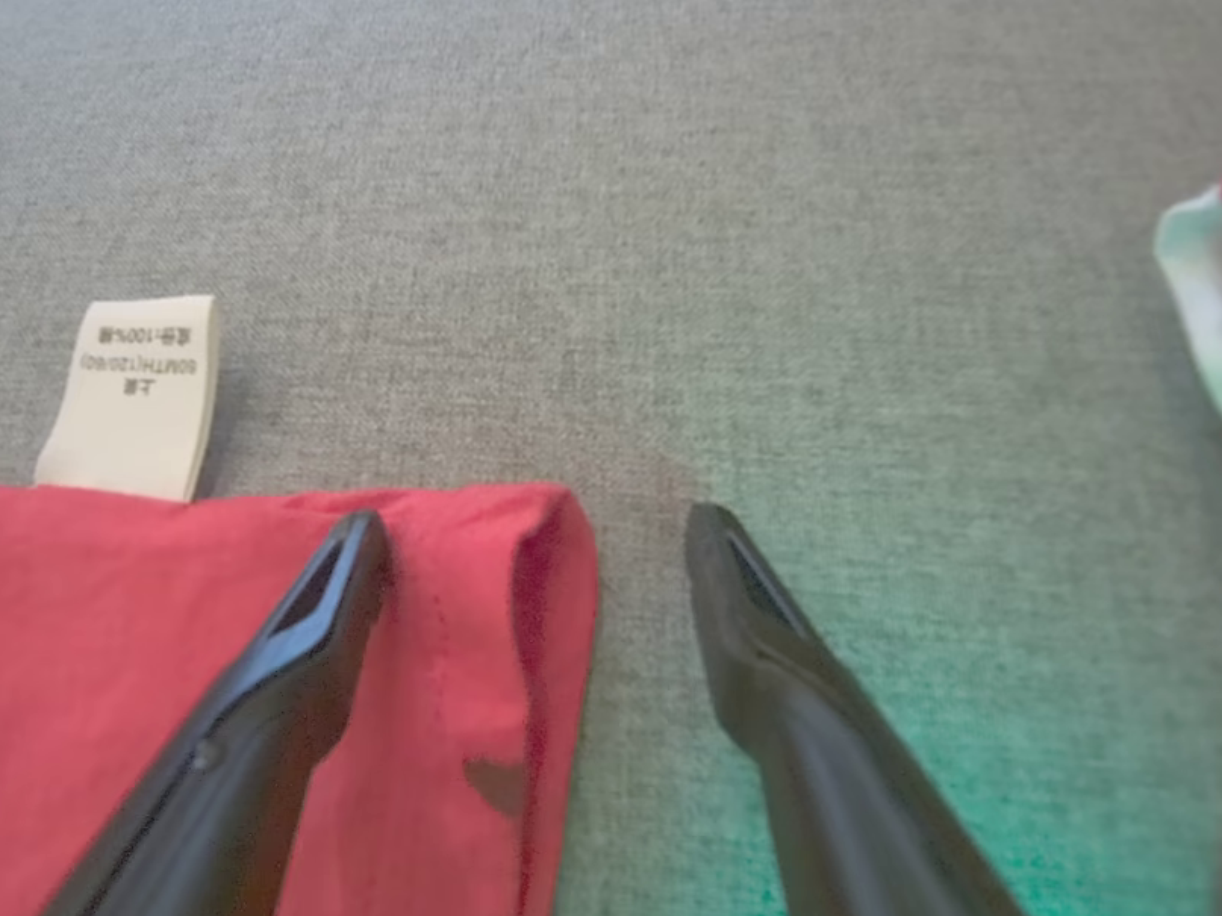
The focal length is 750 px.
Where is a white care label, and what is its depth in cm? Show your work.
Location: (135, 397)
Endpoints: (118, 490), (140, 301)
Span in pixels = √((140 - 118)² + (490 - 301)²) = 190 px
True span ≈ 3.1 cm
Distance = focal length · true span / span in pixels = 750 · 3.1 / 190 = 12.2 cm
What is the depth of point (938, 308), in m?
0.110
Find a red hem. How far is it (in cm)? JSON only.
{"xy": [18, 503], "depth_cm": 11.4}
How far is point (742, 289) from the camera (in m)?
0.116
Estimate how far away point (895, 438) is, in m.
0.103
